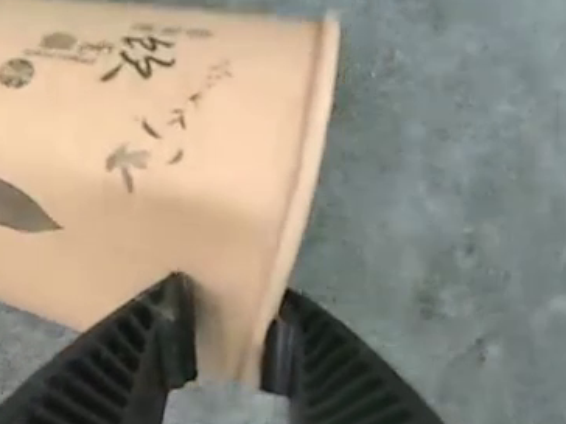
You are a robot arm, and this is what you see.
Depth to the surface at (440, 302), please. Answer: 209 mm
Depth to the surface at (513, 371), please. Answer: 223 mm
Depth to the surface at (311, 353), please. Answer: 112 mm
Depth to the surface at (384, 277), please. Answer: 203 mm
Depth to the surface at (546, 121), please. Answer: 192 mm
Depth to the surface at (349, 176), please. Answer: 190 mm
